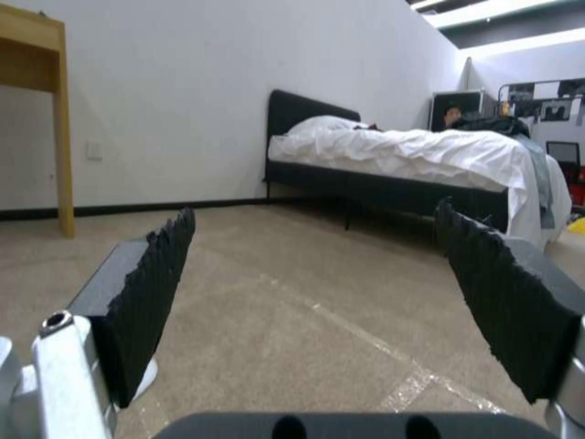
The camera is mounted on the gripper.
Weighing pixel x=290, y=328 against pixel x=115, y=201 for camera distance, the nearer is pixel x=290, y=328.
Comparing pixel x=217, y=43 with pixel x=416, y=113, the nearer to the camera is pixel x=217, y=43.
Looking through the camera, pixel x=451, y=158 is about 5.5 feet away.
Looking through the camera, pixel x=126, y=106 is about 6.6 feet away.
The distance separating pixel x=290, y=328 and pixel x=126, y=106 is roughly 5.9 feet.
The actual distance between pixel x=235, y=94 and pixel x=451, y=158 is close to 5.7 feet.
The depth of pixel x=235, y=94 is 8.4 feet.
